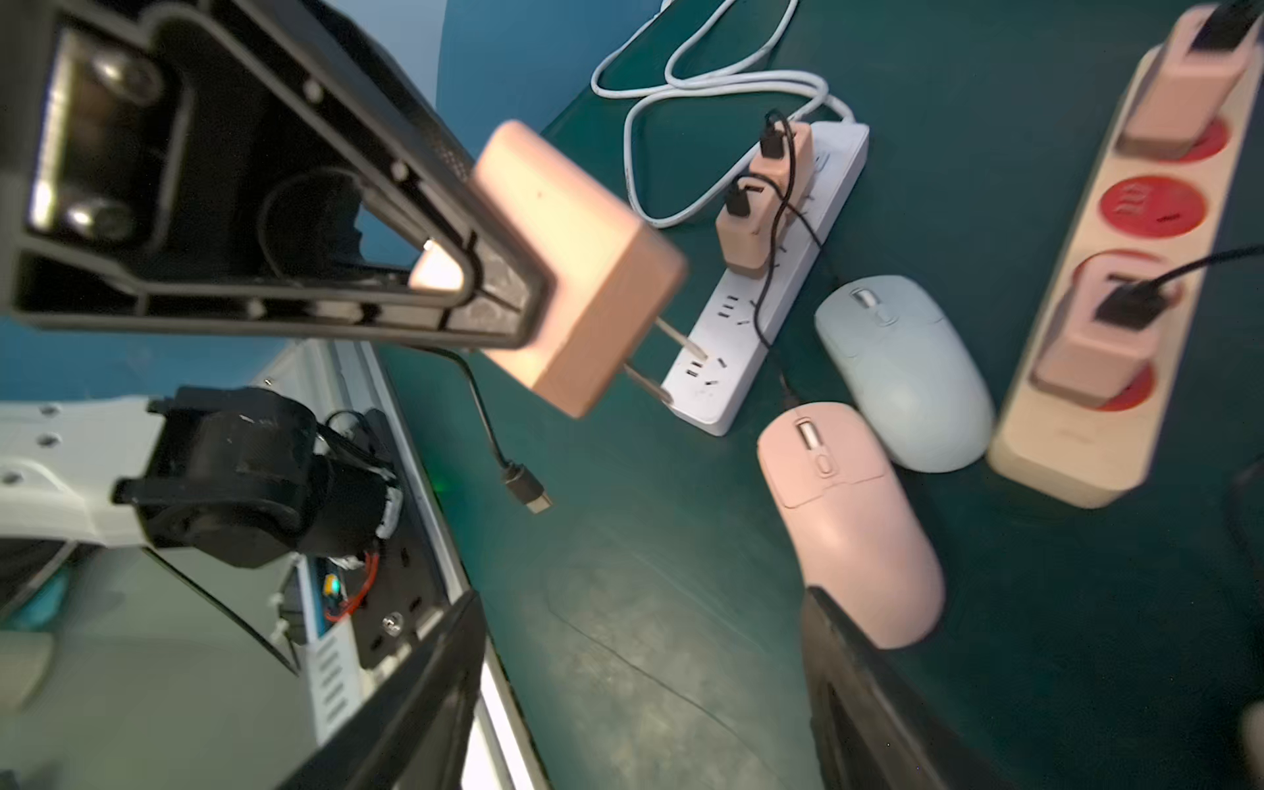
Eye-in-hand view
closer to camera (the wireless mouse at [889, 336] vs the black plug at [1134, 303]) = black plug
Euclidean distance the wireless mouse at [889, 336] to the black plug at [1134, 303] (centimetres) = 9.1
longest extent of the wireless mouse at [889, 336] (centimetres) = 10.9
